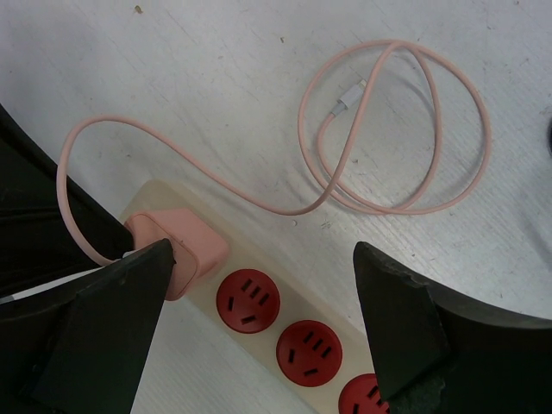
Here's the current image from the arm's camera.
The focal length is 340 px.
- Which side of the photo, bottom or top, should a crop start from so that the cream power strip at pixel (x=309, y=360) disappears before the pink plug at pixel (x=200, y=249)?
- Bottom.
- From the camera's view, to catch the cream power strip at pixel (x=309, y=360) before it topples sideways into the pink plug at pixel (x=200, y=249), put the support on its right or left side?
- Left.
